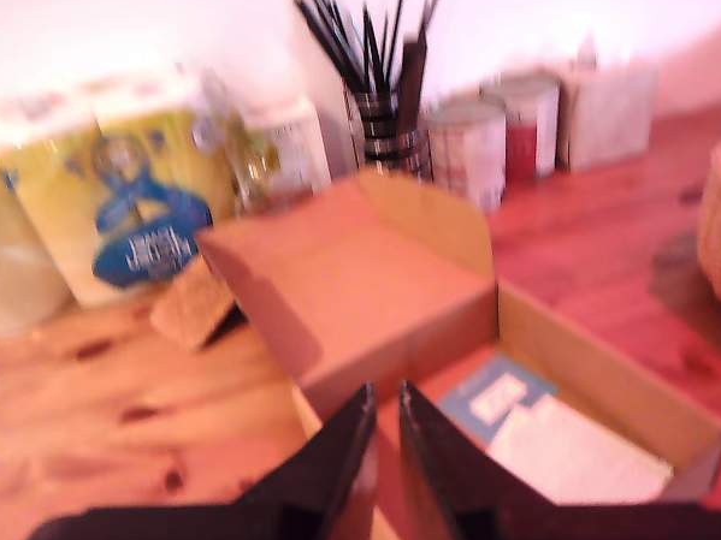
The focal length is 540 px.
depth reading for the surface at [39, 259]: 588 mm
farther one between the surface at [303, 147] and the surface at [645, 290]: the surface at [303, 147]
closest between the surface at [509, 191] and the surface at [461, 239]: the surface at [461, 239]
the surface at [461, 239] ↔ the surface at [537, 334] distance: 105 mm
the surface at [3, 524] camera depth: 412 mm
